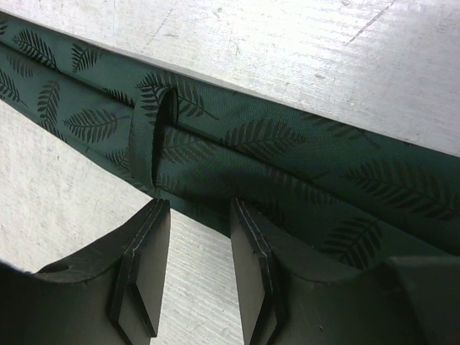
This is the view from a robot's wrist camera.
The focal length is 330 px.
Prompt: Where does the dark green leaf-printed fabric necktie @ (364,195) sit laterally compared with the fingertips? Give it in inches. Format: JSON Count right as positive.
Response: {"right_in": 2.5}

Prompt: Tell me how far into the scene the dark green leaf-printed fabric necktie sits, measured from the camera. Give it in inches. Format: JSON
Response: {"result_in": 4.8}

